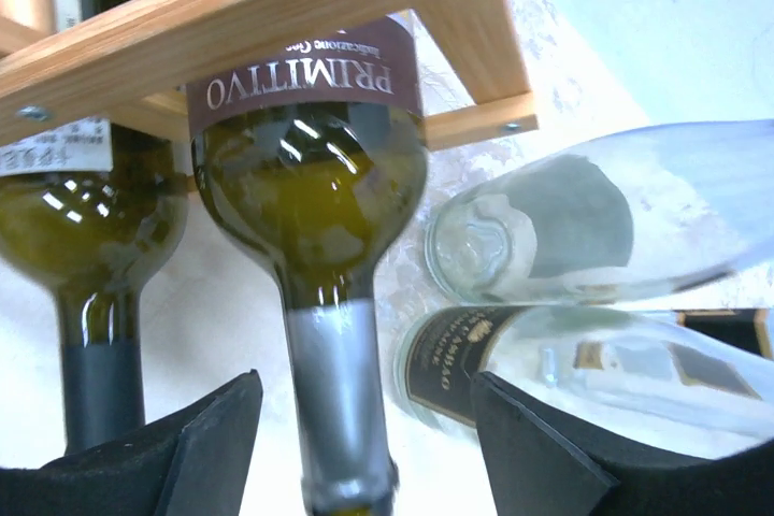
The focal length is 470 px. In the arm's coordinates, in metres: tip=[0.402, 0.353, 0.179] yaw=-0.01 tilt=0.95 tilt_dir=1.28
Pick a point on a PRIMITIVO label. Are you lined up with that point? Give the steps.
PRIMITIVO label: at (310, 82)
Where the gripper would land if lowered straight down: (366, 378)
Error right in the image ~ -0.028 m
Error up in the image ~ 0.076 m
Image right, in the arm's axes = (cos(yaw), sin(yaw)) = (cos(-0.01), sin(-0.01)) = (1.000, -0.010)
Image up, in the arm's axes = (-sin(yaw), cos(yaw)) = (0.010, 1.000)
Move = error right * image right + error up * image up = -0.028 * (1.000, -0.010) + 0.076 * (0.010, 1.000) = (-0.027, 0.076) m
Target = tip + move = (0.402, 0.353) + (-0.027, 0.076) = (0.375, 0.429) m
Length of the move = sqrt((-0.027)**2 + 0.076**2) = 0.081 m
Lined up (within 0.02 m)? 0.081 >= 0.02, so no
